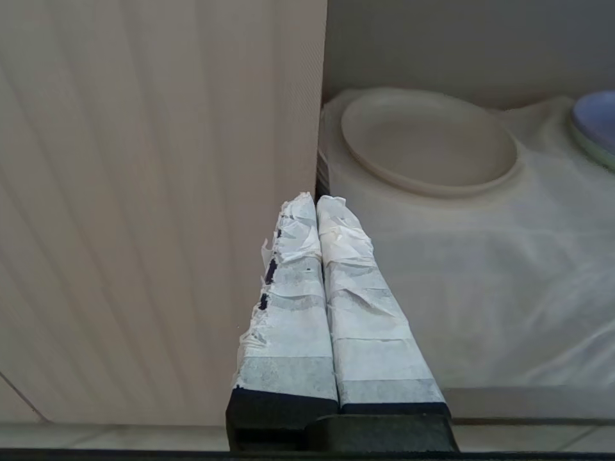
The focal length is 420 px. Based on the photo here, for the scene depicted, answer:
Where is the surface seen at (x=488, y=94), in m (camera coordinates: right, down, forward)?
(0.285, -0.215, 0.681)

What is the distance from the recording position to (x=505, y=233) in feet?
1.35

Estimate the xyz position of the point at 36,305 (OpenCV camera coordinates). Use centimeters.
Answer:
(-27.4, 7.6, 40.4)

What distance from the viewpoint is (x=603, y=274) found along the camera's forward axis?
42.2 centimetres

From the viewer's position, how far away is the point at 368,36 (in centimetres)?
61.0

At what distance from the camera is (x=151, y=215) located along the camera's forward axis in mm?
330

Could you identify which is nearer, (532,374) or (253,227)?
(253,227)

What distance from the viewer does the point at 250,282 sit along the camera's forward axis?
0.40 m

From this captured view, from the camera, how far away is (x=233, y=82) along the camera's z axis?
0.26m

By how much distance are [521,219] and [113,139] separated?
14.65 inches

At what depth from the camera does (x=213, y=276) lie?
1.273ft

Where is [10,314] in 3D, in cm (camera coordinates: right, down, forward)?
(-31.0, 8.8, 41.3)

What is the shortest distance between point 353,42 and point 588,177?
1.154 ft

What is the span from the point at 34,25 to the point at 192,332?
0.32 m

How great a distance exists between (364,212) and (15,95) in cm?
29.2

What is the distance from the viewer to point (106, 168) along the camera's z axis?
297 mm

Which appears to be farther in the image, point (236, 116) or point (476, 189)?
point (476, 189)

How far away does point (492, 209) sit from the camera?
0.42 metres

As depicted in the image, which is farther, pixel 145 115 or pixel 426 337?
pixel 426 337

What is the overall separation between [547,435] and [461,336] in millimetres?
374

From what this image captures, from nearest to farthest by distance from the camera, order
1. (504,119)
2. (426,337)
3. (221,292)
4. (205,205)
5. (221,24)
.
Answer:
(221,24) → (205,205) → (221,292) → (426,337) → (504,119)

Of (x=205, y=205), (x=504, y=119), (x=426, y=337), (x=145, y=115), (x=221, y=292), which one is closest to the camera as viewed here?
(x=145, y=115)

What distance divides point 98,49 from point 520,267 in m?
0.41
